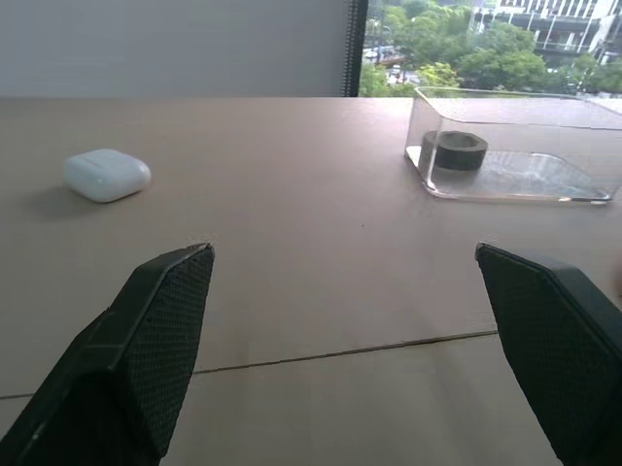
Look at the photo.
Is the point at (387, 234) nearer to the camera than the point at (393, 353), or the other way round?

the point at (393, 353)

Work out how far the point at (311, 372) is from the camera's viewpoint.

approximately 0.147 m

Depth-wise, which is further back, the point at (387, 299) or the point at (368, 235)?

the point at (368, 235)

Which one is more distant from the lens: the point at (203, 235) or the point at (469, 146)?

the point at (469, 146)

